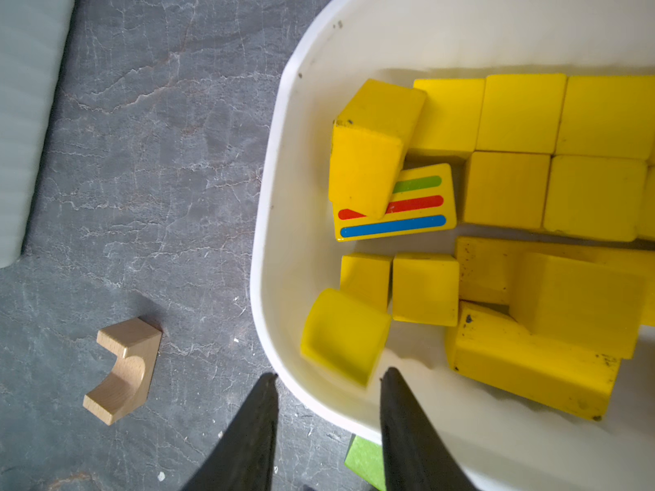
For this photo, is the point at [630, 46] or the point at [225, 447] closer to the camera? The point at [225, 447].
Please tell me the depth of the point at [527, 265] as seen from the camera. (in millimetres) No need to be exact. 118 millimetres.
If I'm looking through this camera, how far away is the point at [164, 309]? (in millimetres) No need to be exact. 218 millimetres.
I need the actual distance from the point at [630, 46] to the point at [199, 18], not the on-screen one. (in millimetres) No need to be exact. 250 millimetres.
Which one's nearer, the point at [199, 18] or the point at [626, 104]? The point at [626, 104].
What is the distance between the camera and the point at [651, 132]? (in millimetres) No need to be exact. 105 millimetres.
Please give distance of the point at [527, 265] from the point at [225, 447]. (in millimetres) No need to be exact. 126 millimetres.
